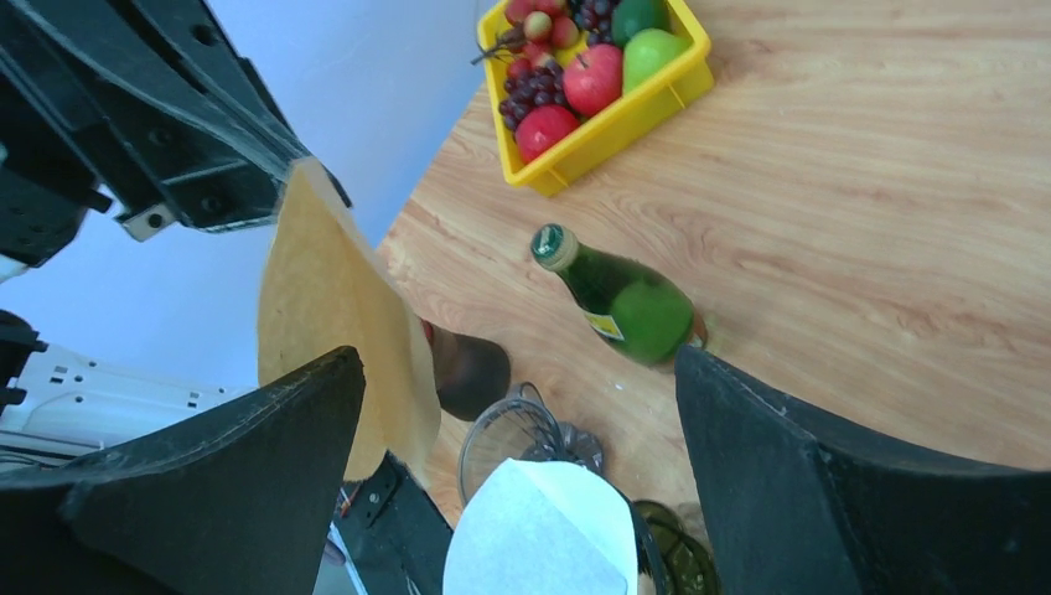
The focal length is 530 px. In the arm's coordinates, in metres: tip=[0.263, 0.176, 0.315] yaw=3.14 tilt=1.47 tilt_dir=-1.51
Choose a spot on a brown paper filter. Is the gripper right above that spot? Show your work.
Brown paper filter: pixel (334, 304)
Where the gripper would land: (784, 518)
Error right in the image ≈ -0.040 m
Error up in the image ≈ 0.019 m
Image right, in the arm's axes = (cos(yaw), sin(yaw)) = (cos(3.14), sin(3.14)) = (-1.000, 0.002)
Image up, in the arm's axes = (-sin(yaw), cos(yaw)) = (-0.002, -1.000)
Move = error right * image right + error up * image up = -0.040 * (-1.000, 0.002) + 0.019 * (-0.002, -1.000) = (0.040, -0.019) m
New position = tip + move = (0.263, 0.176) + (0.040, -0.019) = (0.303, 0.157) m
Length of the move = sqrt(0.040^2 + (-0.019)^2) = 0.044 m
Lined up (within 0.02 m)? 0.044 >= 0.02, so no
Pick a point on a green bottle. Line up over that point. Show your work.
Green bottle: pixel (640, 312)
Where the gripper would land: (784, 518)
Error right in the image ≈ -0.038 m
Error up in the image ≈ 0.125 m
Image right, in the arm's axes = (cos(yaw), sin(yaw)) = (cos(3.14), sin(3.14)) = (-1.000, 0.002)
Image up, in the arm's axes = (-sin(yaw), cos(yaw)) = (-0.002, -1.000)
Move = error right * image right + error up * image up = -0.038 * (-1.000, 0.002) + 0.125 * (-0.002, -1.000) = (0.038, -0.125) m
New position = tip + move = (0.263, 0.176) + (0.038, -0.125) = (0.301, 0.051) m
Length of the move = sqrt(0.038^2 + (-0.125)^2) = 0.131 m
Lined up already (within 0.02 m)? 0.131 >= 0.02, so no
